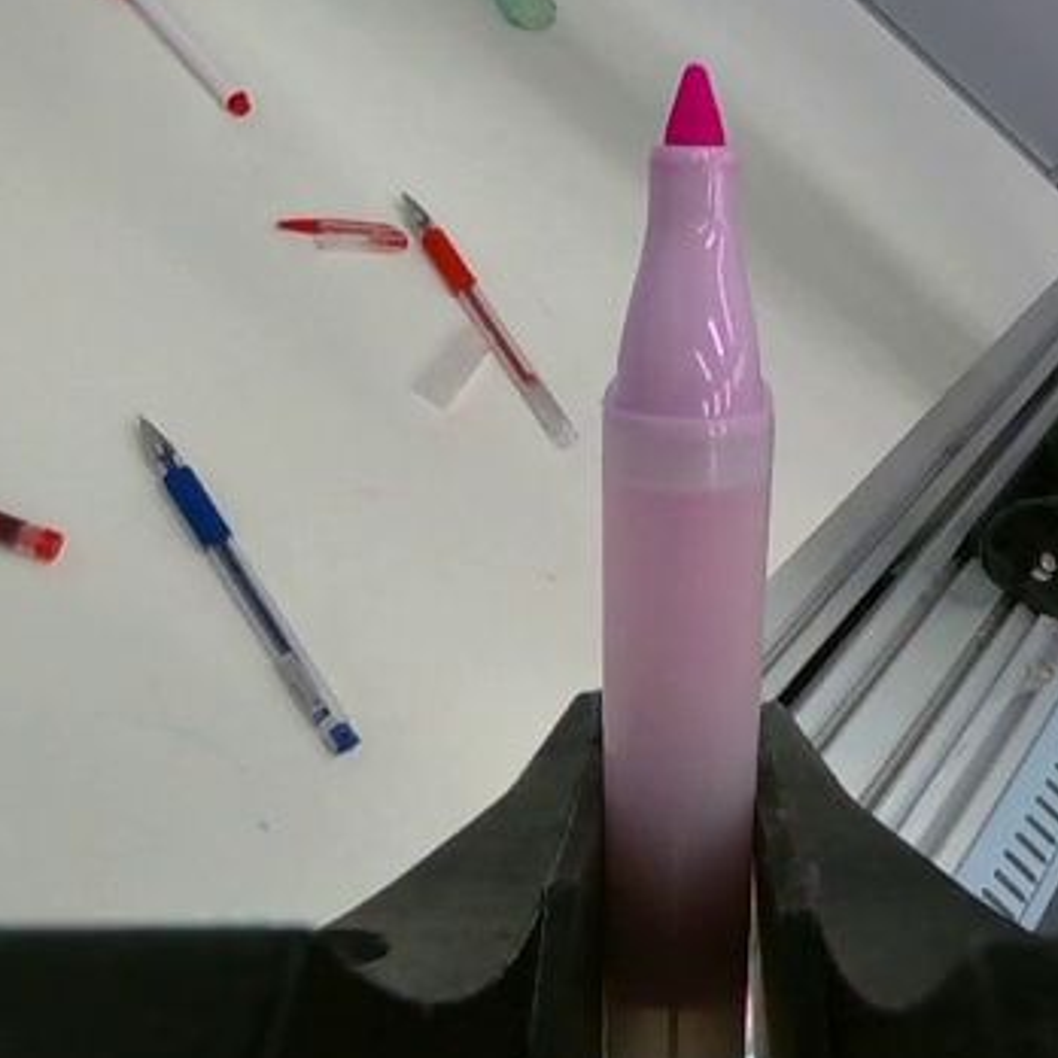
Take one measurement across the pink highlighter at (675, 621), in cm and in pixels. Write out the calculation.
Real span: about 1.4 cm
Edges: (606, 618), (761, 625)
Span in the image = sqrt((761 - 606)^2 + (625 - 618)^2) = 155 px
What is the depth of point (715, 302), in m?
0.09
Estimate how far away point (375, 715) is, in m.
0.40
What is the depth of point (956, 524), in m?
0.57
